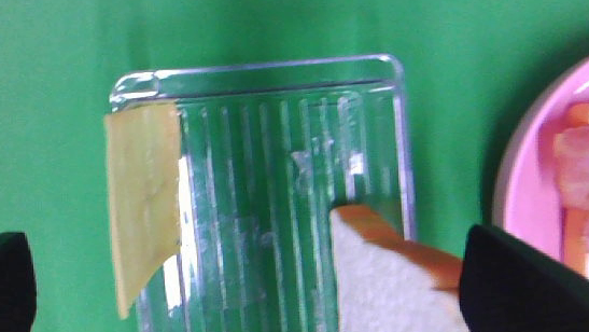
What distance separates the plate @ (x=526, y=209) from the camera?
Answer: 0.281 meters.
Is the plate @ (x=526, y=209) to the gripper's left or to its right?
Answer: Right.
